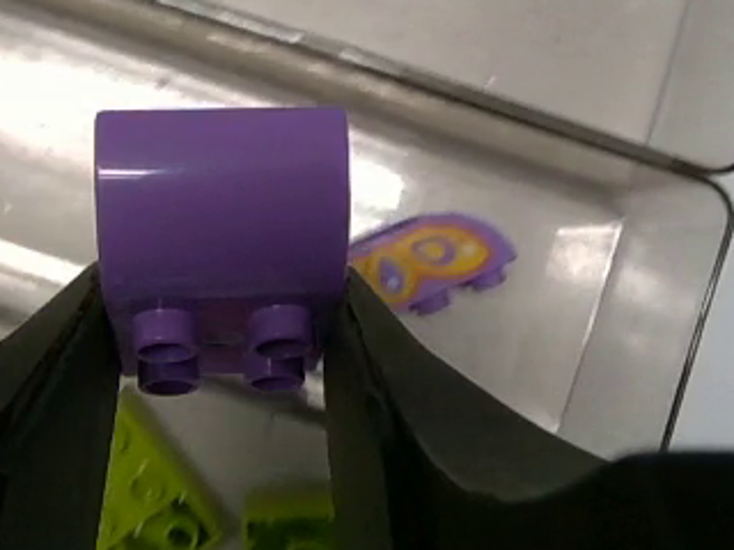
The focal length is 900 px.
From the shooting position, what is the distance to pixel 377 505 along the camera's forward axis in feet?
0.265

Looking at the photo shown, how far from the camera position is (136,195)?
11.2cm

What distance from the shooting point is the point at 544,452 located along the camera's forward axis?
0.260 ft

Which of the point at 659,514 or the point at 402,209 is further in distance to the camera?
the point at 402,209

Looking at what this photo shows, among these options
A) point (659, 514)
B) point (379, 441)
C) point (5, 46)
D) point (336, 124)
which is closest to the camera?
point (659, 514)

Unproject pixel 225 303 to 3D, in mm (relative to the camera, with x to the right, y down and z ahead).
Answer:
(-19, 4, 122)

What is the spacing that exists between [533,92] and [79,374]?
0.634 feet

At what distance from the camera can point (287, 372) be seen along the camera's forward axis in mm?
136

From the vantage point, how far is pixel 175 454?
0.260 m

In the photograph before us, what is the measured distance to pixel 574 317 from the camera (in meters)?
0.272

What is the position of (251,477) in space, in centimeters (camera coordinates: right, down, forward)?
(-3.4, 5.8, 26.3)

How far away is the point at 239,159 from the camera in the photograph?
115mm

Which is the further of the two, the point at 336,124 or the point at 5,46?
the point at 5,46

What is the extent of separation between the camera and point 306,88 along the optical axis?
258 mm

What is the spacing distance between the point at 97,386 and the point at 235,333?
2.2 centimetres

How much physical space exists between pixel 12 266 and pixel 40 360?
16.8 cm

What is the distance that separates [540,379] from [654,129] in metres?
0.081

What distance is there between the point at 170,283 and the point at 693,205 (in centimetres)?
15.2

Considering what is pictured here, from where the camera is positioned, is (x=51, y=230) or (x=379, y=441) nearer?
(x=379, y=441)

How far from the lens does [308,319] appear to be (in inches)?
5.00

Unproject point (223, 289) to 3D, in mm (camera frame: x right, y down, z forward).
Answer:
(-19, 2, 119)

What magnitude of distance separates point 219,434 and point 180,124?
161 millimetres

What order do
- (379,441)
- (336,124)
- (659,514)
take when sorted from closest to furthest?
(659,514) < (379,441) < (336,124)
